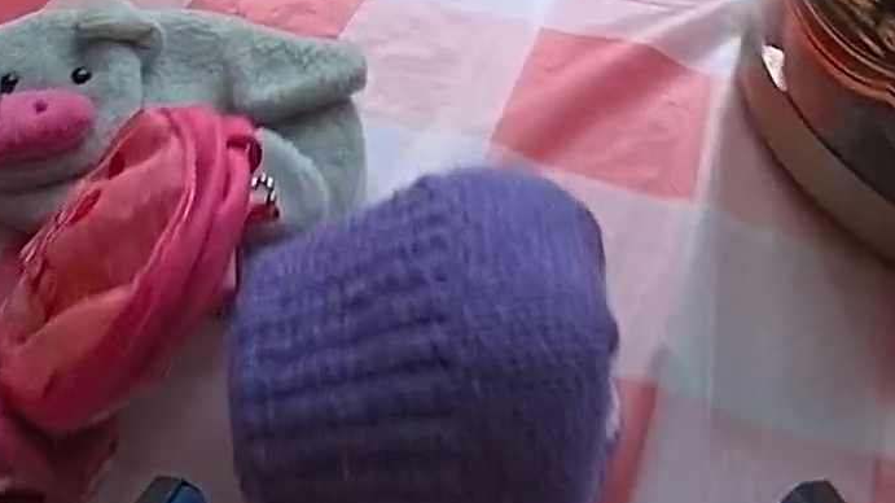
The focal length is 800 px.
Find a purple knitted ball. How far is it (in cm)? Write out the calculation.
Pixel: (420, 350)
Edges: (230, 346), (611, 372)
Size in pixels = sqrt((611 - 230)^2 + (372 - 346)^2) = 382 px
Actual size: about 5.9 cm
Depth = focal length * actual size / size in pixels = 800 * 5.9 / 382 = 12.4 cm
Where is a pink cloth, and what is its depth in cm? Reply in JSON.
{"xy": [132, 263], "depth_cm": 12.7}
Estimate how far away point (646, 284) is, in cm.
19.0
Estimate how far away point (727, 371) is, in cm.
17.8
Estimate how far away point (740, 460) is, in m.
0.166
